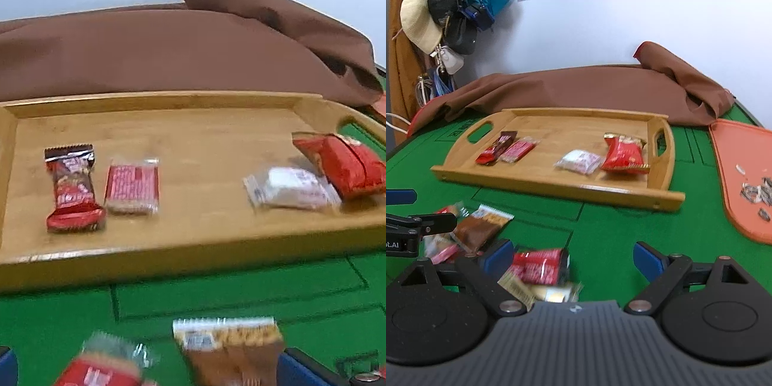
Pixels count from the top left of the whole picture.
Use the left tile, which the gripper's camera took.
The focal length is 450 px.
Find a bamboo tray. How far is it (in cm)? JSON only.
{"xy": [189, 256], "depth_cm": 25.1}
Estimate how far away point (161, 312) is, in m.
0.24
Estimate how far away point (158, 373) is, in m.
0.21
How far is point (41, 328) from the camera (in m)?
0.23
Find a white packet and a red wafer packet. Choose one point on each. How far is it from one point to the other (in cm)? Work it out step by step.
White packet: pixel (291, 186), depth ≈ 29.6 cm
Red wafer packet: pixel (132, 180), depth ≈ 31.6 cm
Gap across the image ≈ 11.0 cm
Depth gap = 31.6 − 29.6 = 2.0 cm
Straight-line distance = √(gap across the image² + depth gap²) = √(11.0² + 2.0²) = 11.2 cm
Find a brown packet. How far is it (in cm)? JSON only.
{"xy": [234, 369], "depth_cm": 18.8}
